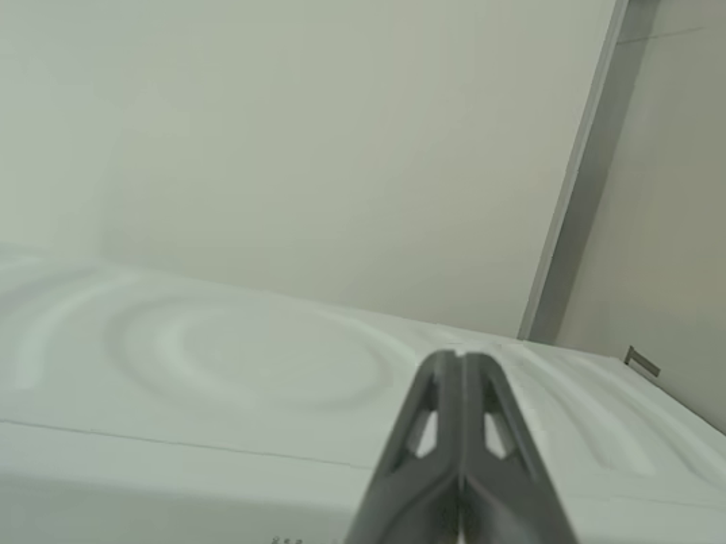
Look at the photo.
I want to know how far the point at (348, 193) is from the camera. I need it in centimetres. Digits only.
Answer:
90.4
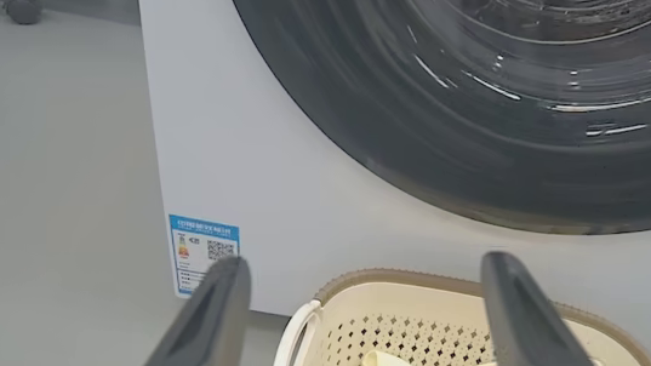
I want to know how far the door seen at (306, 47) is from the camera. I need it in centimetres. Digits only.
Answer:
36.6
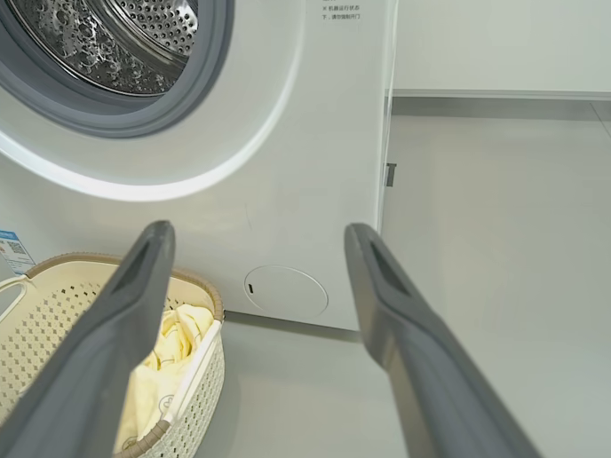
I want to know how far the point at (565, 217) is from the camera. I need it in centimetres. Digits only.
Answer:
75.4
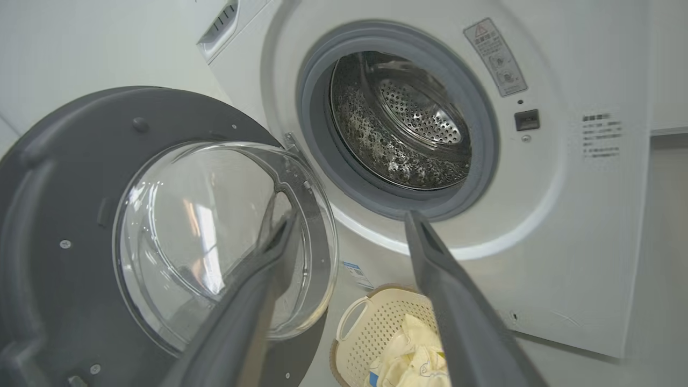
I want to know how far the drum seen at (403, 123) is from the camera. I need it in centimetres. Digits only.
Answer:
66.2
